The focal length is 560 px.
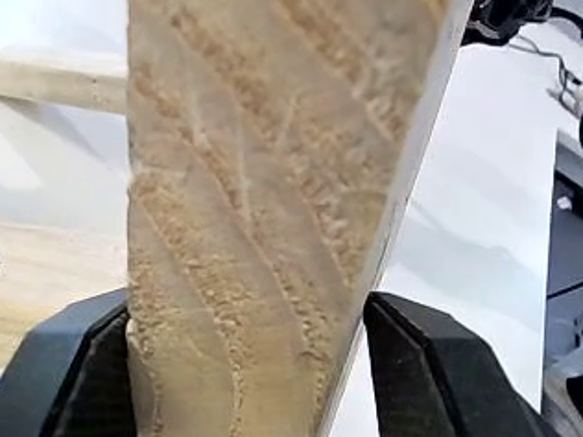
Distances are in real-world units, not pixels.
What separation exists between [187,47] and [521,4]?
264 mm

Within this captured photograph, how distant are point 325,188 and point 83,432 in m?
0.041

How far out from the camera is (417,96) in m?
0.062

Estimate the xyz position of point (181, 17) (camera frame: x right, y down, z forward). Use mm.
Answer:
(-12, -22, 63)

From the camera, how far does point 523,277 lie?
43.8 centimetres

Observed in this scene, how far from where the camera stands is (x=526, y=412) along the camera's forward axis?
0.065 meters

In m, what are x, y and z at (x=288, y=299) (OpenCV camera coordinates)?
(0.000, 0.011, 0.073)

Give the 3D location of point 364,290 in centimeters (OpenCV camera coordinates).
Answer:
(1.0, 1.0, 7.9)

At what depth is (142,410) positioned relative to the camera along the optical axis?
84 mm

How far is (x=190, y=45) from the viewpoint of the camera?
0.064 meters

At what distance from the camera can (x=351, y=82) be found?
0.062 m

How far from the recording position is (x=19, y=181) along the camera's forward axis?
0.277 meters

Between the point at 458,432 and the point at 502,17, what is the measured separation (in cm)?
26.9

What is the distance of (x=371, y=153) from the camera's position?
6.5 centimetres

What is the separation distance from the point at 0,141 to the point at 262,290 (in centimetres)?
26.5

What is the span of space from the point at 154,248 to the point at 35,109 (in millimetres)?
284

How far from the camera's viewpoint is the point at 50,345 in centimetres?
7.1
